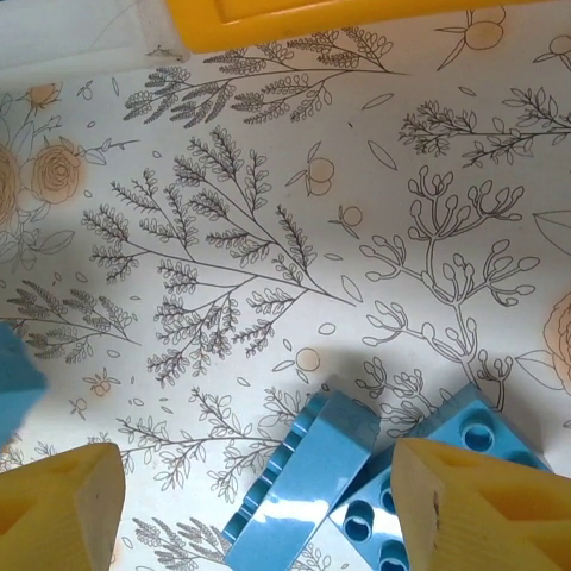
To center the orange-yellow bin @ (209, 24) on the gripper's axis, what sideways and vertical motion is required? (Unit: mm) The in-plane displacement from the gripper axis to the orange-yellow bin @ (209, 24) amounts to 13 mm to the left and 84 mm up.
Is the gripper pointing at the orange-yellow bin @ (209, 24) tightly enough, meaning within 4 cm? No
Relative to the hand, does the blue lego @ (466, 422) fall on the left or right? Right, I think.
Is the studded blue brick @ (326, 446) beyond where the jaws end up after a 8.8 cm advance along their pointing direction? No
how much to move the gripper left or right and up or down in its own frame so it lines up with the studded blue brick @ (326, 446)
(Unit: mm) Shift 22 mm to the right and 32 mm down.
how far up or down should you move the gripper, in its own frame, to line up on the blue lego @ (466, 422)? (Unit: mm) The TCP, moving up or down in the tool frame to center on the blue lego @ (466, 422), needs to go 23 mm down.
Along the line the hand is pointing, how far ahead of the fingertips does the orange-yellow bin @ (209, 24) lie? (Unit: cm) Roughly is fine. About 9 cm, forward only.
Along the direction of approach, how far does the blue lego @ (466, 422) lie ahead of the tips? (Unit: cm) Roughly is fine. It's 4 cm.
